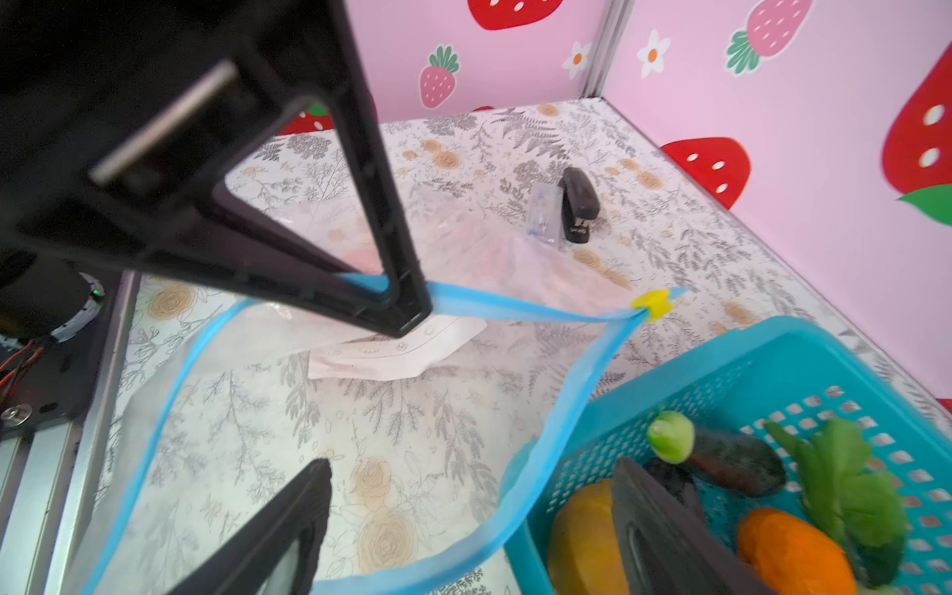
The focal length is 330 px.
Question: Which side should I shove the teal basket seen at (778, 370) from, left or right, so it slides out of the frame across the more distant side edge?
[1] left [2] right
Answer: 2

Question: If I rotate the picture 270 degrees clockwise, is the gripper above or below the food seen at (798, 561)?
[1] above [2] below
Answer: 2

